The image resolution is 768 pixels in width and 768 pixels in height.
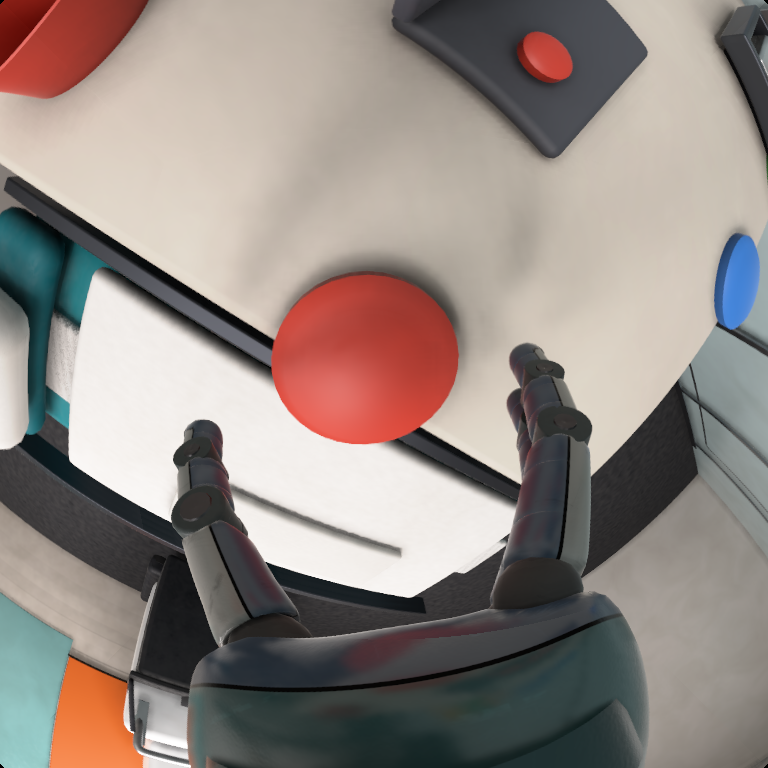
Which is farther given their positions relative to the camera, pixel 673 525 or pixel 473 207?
pixel 673 525

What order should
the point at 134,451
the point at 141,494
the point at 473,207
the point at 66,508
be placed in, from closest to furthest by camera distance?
the point at 473,207 → the point at 134,451 → the point at 141,494 → the point at 66,508

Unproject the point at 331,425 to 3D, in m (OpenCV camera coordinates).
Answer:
(-0.026, 0.021, 0.160)

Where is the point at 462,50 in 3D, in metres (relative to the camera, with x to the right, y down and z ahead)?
(0.033, -0.138, 0.081)

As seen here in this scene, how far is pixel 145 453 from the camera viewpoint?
54.6cm

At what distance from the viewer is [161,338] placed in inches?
17.36

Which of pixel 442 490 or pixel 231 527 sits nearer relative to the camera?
pixel 231 527

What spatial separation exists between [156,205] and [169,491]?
0.709 m

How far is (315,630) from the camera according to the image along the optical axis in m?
2.233

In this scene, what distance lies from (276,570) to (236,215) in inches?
39.96

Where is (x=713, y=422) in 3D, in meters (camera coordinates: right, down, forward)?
(1.784, 0.208, 1.106)

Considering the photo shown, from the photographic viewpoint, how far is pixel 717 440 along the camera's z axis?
117.5 cm

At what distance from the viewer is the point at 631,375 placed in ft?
0.626

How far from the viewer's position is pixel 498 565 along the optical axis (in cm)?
192.1

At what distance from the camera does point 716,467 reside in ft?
4.680

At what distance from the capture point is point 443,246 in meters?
0.137

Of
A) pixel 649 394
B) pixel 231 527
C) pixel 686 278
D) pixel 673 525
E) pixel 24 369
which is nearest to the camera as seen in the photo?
pixel 231 527

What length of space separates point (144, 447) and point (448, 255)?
0.687 meters

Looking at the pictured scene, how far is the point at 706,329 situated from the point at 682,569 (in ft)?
10.934

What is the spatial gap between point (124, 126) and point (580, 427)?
0.707 feet

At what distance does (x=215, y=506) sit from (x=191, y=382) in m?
0.504

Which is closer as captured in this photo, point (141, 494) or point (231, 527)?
point (231, 527)

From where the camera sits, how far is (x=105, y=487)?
0.643 meters
